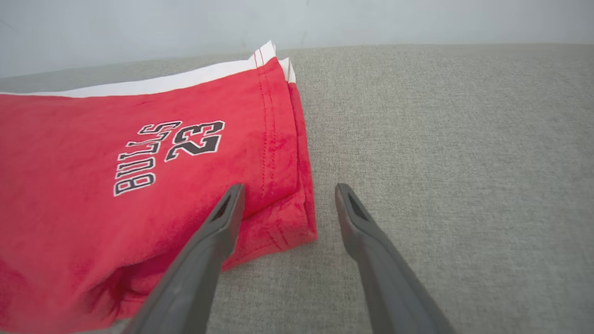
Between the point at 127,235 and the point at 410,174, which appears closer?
the point at 127,235

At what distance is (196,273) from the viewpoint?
2.51 inches

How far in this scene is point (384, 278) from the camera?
0.205 feet

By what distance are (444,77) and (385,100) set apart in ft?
0.181

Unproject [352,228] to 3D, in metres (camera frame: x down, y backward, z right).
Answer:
(0.022, -0.080, 0.020)

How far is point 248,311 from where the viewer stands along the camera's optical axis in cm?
9.7

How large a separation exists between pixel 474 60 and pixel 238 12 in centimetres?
31.2

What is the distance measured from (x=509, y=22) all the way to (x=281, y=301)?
447mm

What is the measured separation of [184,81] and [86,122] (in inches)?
2.67

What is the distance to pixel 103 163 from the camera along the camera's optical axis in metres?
0.124

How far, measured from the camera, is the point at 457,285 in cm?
9.5

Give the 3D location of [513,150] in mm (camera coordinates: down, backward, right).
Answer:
(-9, -127, 125)

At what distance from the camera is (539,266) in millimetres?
95

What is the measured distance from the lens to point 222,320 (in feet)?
0.316

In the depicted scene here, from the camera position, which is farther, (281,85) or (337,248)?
(281,85)

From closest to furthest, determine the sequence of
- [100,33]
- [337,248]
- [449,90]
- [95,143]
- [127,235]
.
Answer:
[127,235] < [337,248] < [95,143] < [449,90] < [100,33]

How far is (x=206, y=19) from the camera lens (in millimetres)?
345

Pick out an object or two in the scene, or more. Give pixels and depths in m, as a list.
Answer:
- pale wall (371,18): 0.321 m
- garment (92,163): 0.124 m
